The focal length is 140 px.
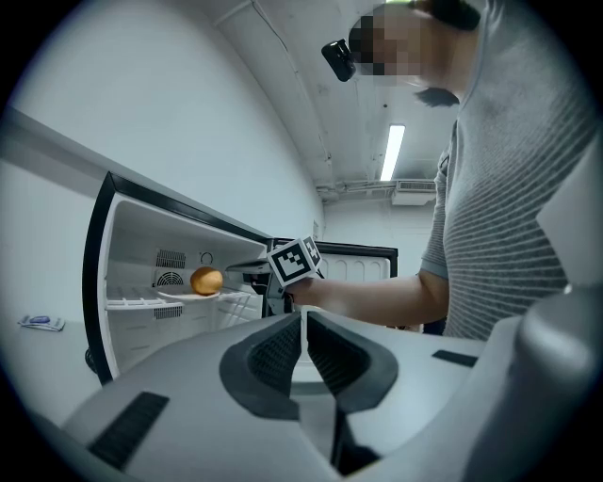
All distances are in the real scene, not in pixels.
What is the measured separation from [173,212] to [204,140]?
92.5 cm

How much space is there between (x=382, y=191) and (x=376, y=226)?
837 millimetres

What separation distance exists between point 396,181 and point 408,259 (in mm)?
1698

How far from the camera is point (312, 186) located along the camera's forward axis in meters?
2.795

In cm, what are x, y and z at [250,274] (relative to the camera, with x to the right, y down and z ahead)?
(-10.0, 6.9, 26.8)

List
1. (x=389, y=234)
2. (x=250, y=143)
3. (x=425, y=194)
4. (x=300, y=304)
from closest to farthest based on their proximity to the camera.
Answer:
(x=300, y=304) < (x=250, y=143) < (x=425, y=194) < (x=389, y=234)

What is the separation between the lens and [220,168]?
87.2cm

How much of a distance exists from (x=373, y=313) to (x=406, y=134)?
2829 mm

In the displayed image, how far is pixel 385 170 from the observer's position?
1.954 meters

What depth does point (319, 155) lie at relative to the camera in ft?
7.307

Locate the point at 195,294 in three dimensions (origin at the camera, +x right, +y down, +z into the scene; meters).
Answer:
(-0.245, 0.127, 0.276)

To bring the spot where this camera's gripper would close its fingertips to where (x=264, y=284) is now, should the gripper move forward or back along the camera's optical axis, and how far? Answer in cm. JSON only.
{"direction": "forward", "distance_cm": 15.4}

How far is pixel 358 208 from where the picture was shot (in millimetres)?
3347

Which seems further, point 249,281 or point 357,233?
point 357,233

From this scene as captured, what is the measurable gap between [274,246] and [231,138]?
1.078m

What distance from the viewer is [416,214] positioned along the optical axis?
2785 millimetres

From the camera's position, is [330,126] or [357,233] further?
[357,233]

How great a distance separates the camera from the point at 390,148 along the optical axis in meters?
1.531

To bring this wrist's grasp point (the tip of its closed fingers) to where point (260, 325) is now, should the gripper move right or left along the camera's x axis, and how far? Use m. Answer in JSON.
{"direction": "left", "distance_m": 0.033}

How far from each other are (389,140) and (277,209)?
1.682 m

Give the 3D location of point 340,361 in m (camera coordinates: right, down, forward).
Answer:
(0.022, 0.070, 0.065)

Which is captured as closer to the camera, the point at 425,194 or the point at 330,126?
the point at 330,126

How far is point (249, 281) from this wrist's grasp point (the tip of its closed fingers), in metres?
0.190

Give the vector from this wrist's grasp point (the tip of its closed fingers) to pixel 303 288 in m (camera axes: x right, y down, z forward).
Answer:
(-0.003, 0.035, 0.139)

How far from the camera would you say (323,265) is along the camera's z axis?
421mm

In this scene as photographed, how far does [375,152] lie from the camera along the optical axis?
212.1 cm

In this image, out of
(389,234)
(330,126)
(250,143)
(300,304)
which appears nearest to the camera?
(300,304)
